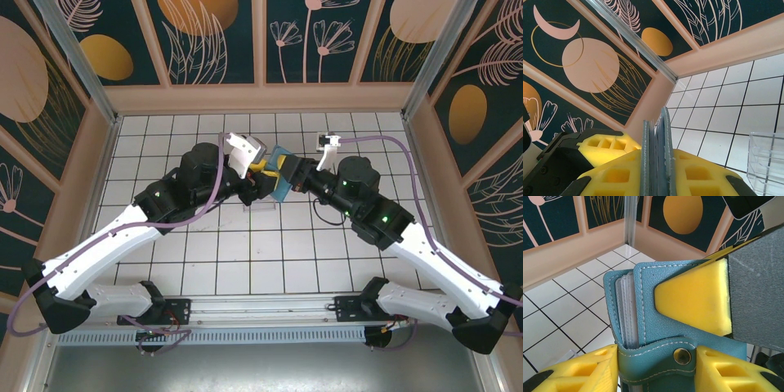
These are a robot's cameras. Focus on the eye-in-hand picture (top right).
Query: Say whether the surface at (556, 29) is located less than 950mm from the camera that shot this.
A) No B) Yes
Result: B
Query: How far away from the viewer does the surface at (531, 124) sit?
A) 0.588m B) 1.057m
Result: A
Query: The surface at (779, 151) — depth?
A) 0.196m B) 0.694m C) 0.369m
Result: C
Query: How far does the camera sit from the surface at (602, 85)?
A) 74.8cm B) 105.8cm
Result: A
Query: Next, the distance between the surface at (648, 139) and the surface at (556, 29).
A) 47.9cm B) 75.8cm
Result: B
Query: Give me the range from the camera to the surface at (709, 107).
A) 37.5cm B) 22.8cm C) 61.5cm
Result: C
